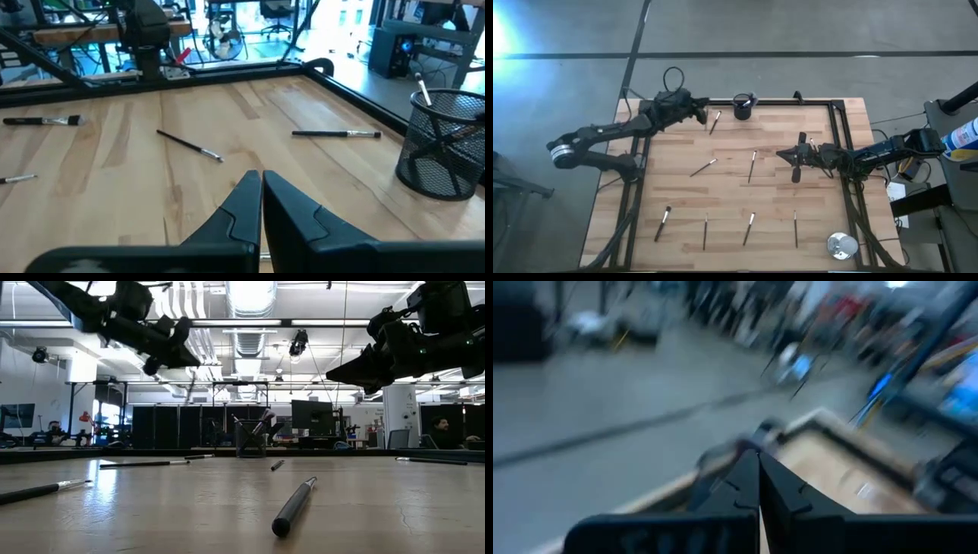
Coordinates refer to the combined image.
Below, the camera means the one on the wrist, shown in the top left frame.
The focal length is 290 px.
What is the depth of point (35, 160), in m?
0.397
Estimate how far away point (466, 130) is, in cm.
27.6
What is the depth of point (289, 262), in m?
0.073
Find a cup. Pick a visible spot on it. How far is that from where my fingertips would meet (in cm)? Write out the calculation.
Where the fingertips would meet: pixel (266, 185), depth ≈ 10.9 cm
Cup: pixel (447, 147), depth ≈ 29.3 cm
Ahead = object depth − fingertip depth = 29.3 − 10.9 = 18.4 cm
Right of the fingertips ≈ 20.4 cm
Down from the fingertips ≈ -0.6 cm
Total distance = √(ahead² + right² + down²) = √(18.4² + 20.4² + (-0.6)²) = 27.5 cm
